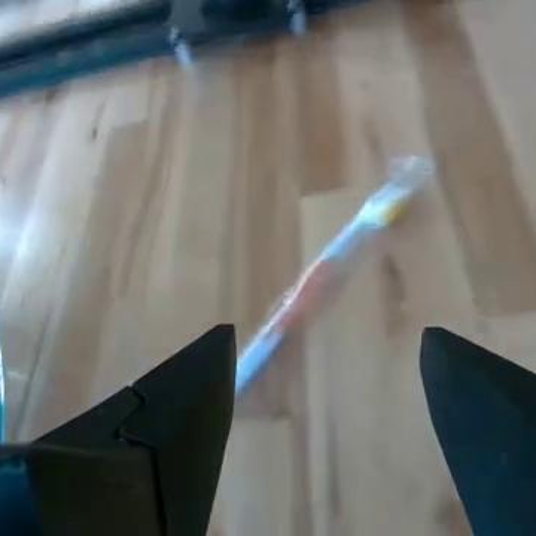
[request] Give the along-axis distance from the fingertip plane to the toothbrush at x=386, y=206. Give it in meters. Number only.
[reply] 0.190
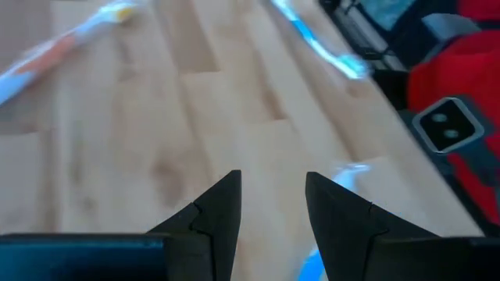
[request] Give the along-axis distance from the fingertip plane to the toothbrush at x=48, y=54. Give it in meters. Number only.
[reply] 0.106
